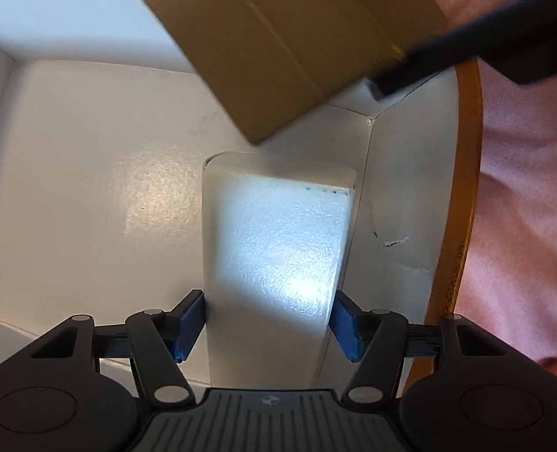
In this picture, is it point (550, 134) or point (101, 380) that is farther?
point (550, 134)

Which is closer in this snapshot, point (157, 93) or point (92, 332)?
point (92, 332)

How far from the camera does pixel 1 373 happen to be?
0.169ft

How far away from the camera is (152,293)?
0.186 m

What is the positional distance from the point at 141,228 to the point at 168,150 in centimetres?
4.9

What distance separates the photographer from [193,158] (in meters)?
0.186

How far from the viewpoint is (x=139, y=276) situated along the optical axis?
18.4 centimetres

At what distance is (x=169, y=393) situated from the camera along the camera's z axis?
6.1 cm

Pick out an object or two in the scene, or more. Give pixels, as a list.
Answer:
- white box [277, 243]

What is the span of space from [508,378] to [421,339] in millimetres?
34

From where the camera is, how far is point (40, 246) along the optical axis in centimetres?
17.5

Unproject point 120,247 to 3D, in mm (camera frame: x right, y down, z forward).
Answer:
(-93, 13, 182)

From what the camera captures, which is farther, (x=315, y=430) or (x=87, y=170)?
(x=87, y=170)

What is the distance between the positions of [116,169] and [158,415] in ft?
0.530

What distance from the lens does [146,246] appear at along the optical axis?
184 mm

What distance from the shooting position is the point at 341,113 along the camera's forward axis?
0.643 feet

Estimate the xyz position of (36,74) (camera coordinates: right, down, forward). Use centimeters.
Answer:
(-16.6, -10.5, 16.8)

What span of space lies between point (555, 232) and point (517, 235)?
0.027 m
